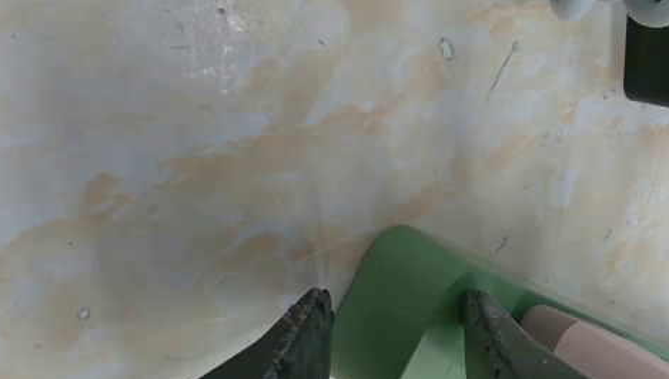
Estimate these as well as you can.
Which one is less deep in the scene, point column 240, row 361 or point column 360, row 177?
Point column 240, row 361.

Depth difference? point column 601, row 305 vs. point column 220, row 292.
9.8 centimeters.

Point column 177, row 291 is it farther from camera than point column 629, row 185? (yes/no)
No.

